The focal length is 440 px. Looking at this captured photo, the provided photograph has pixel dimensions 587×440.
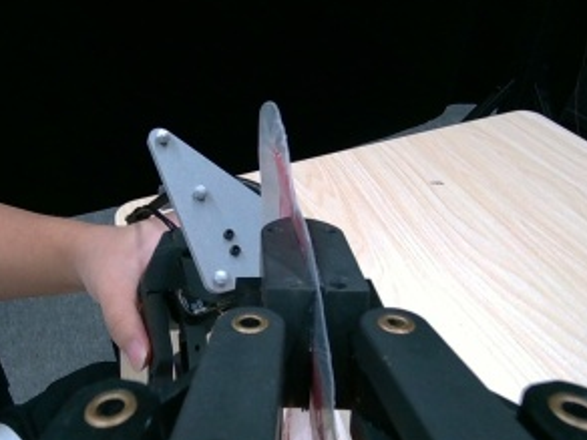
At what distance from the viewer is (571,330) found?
372 millimetres

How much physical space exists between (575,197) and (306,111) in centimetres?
91.9

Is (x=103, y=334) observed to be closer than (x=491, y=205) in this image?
No

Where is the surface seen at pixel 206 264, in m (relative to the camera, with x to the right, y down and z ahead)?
(-0.037, 0.019, 0.182)

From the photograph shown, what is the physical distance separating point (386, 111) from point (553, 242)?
3.546 feet

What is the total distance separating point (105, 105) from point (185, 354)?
3.300 feet

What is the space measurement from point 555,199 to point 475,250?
0.424 ft

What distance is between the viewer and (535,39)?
134.8 centimetres

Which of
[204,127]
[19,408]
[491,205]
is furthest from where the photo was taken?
[204,127]

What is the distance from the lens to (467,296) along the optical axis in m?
0.403

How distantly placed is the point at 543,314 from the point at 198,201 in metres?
0.335

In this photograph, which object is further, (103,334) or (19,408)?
(103,334)

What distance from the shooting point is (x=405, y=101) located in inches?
57.80

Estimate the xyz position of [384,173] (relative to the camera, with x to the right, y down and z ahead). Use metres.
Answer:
(0.112, -0.057, 0.550)

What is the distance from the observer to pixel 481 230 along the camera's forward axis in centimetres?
46.6

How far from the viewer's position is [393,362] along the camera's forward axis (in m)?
0.064

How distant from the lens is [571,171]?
1.756 ft

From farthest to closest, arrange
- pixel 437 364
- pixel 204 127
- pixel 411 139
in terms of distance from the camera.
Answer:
pixel 204 127, pixel 411 139, pixel 437 364

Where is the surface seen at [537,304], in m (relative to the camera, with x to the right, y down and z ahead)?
(0.211, 0.073, 0.393)

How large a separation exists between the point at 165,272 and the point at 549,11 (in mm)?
1473

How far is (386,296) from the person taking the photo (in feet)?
1.332

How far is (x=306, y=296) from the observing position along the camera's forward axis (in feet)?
0.264

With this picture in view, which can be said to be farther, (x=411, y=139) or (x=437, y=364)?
(x=411, y=139)
